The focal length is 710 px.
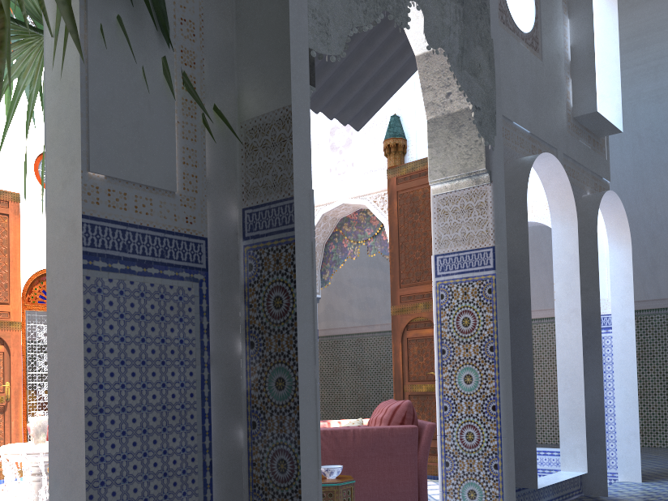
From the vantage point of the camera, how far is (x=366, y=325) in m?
8.86

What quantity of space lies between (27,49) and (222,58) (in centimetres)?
65

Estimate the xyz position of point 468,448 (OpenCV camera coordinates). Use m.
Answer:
(0.54, 0.78, 2.74)

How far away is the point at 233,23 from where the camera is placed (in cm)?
226

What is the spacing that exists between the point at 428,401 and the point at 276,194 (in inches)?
146

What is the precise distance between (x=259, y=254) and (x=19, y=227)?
5.02 m

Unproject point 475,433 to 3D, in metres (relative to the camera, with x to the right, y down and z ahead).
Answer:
(0.56, 0.72, 2.73)

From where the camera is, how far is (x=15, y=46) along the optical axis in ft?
7.70

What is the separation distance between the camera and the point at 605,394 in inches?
182

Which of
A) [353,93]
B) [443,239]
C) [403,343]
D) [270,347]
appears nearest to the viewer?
[270,347]

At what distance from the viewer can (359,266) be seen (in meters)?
9.05

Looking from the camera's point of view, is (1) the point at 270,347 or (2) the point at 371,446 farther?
(2) the point at 371,446

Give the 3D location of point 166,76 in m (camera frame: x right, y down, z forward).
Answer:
(-0.44, -0.45, 1.99)

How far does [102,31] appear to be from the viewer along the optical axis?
1.86 meters

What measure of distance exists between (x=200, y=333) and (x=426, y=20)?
4.45 feet

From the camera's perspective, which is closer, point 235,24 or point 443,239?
point 235,24

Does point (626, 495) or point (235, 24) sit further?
point (626, 495)

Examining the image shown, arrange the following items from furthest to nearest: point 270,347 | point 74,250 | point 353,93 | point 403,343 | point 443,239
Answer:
1. point 403,343
2. point 353,93
3. point 443,239
4. point 270,347
5. point 74,250

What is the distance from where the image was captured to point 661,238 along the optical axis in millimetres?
6760

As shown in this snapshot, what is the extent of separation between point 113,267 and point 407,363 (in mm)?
4072

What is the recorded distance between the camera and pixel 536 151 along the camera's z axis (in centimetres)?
393

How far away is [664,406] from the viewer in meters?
6.48

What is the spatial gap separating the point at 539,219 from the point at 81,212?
410 cm
